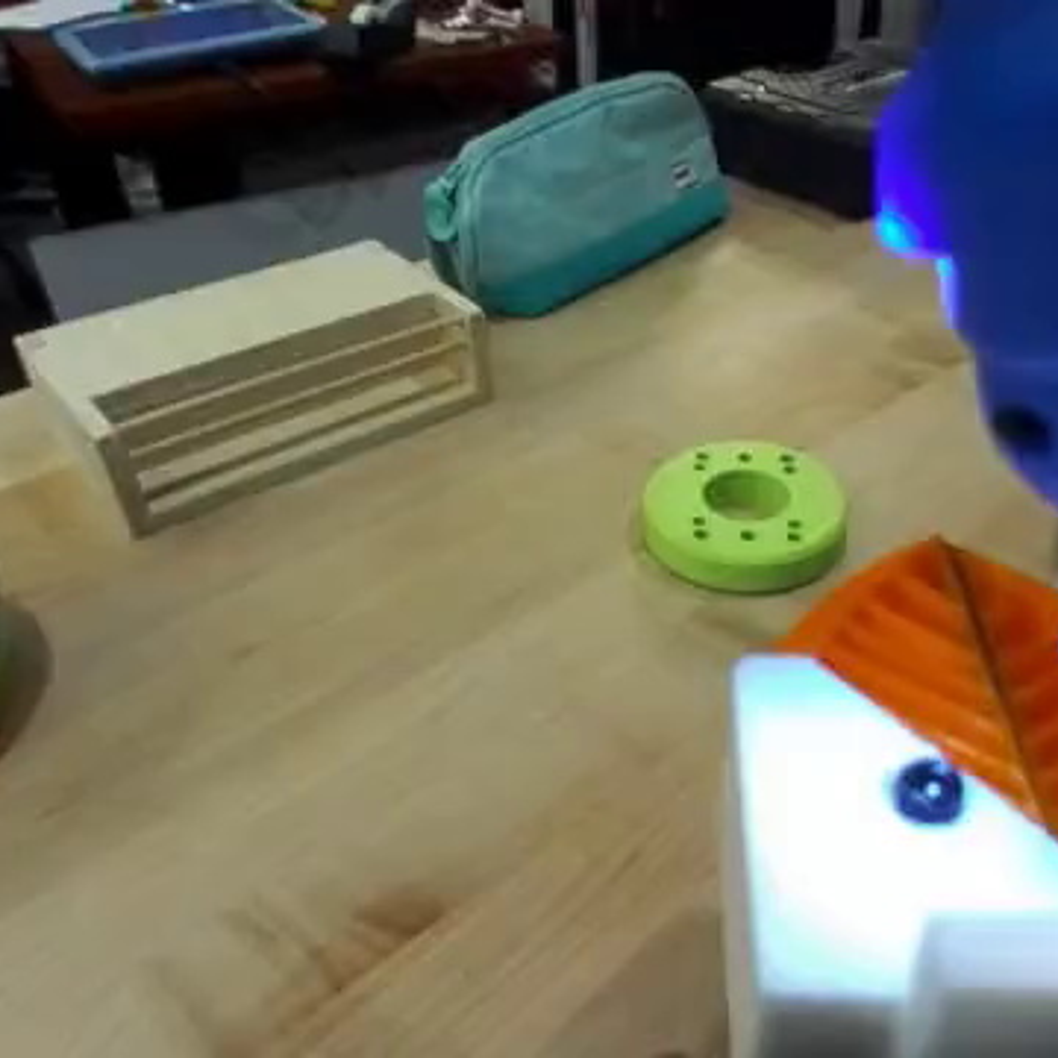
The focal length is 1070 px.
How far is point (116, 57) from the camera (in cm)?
131.4
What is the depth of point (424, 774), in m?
0.36
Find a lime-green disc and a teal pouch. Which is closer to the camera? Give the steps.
Lime-green disc: pixel (742, 501), depth ≈ 47.8 cm
Teal pouch: pixel (586, 186), depth ≈ 64.3 cm
Comparison: 47.8 < 64.3
Answer: lime-green disc
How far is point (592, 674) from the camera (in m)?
0.40
